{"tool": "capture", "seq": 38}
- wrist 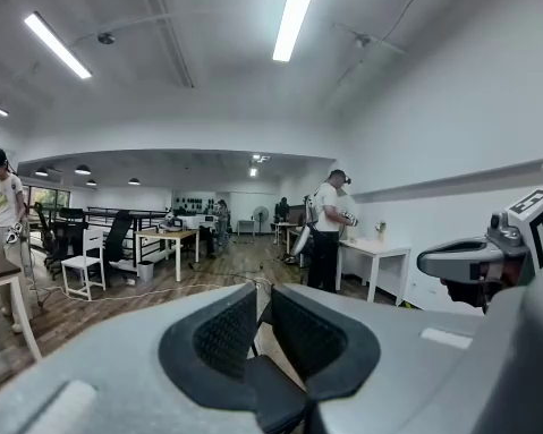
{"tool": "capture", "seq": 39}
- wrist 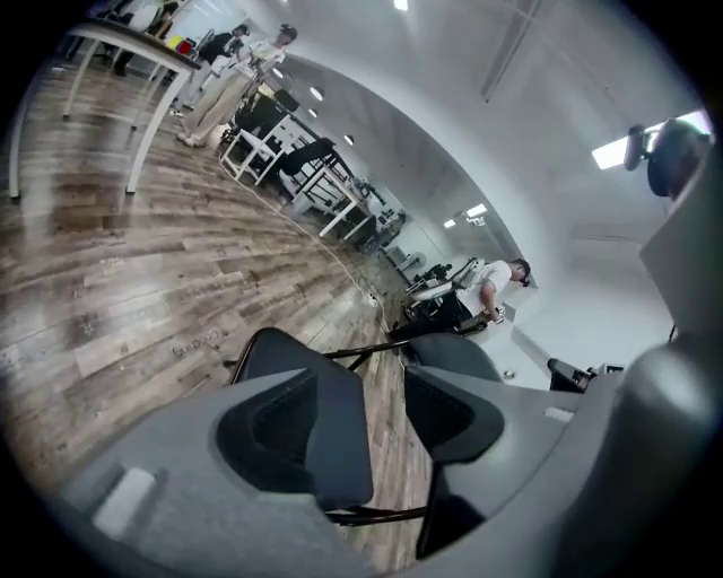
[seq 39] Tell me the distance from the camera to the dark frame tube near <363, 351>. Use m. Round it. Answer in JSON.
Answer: {"estimate_m": 0.5}
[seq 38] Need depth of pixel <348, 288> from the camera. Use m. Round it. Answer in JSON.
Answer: {"estimate_m": 2.5}
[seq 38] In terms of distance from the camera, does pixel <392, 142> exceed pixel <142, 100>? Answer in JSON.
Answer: {"estimate": false}
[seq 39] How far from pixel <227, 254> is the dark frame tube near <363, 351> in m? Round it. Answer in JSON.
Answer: {"estimate_m": 1.0}
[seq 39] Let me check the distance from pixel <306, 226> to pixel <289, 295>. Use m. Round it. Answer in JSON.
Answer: {"estimate_m": 1.5}
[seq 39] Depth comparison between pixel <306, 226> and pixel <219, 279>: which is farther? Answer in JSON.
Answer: {"estimate": "pixel <306, 226>"}
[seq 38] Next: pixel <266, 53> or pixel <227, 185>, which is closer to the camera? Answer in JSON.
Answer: {"estimate": "pixel <266, 53>"}
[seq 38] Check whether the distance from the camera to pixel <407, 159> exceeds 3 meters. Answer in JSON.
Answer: {"estimate": false}
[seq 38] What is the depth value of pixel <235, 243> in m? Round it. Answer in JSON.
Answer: {"estimate_m": 6.3}
